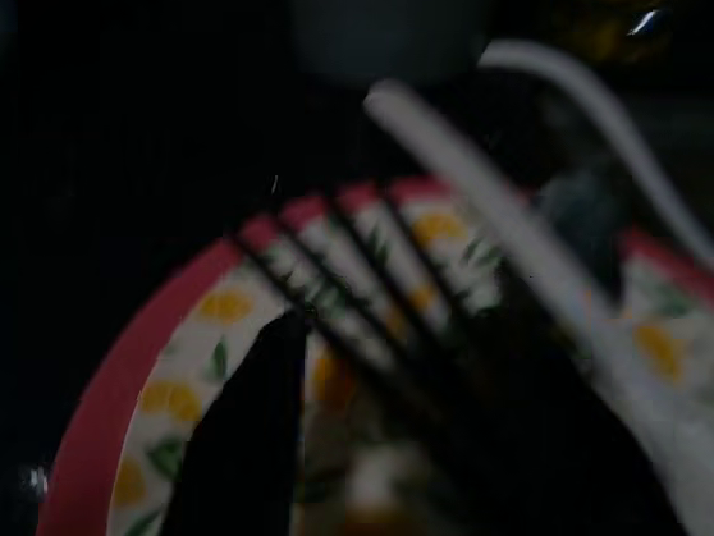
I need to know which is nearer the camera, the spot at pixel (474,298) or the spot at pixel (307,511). the spot at pixel (307,511)
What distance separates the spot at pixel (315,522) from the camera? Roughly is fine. ~13 cm
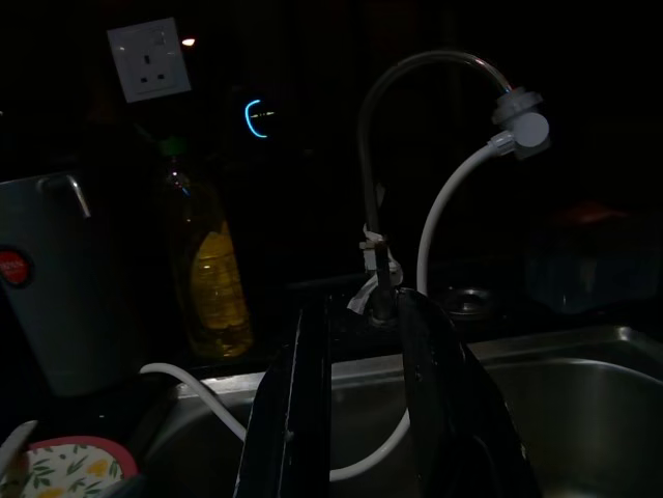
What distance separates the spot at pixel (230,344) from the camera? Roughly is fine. ~51 cm
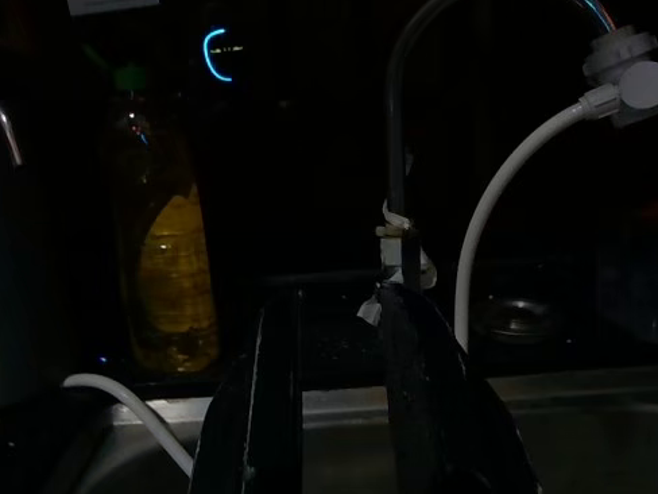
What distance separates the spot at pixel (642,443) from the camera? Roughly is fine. ~45 cm
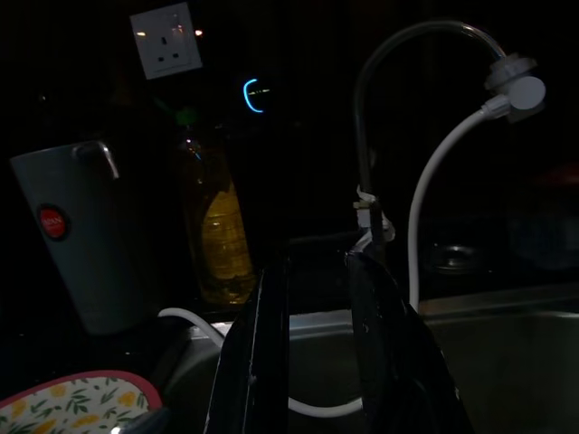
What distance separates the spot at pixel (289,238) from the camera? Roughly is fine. ~55 cm
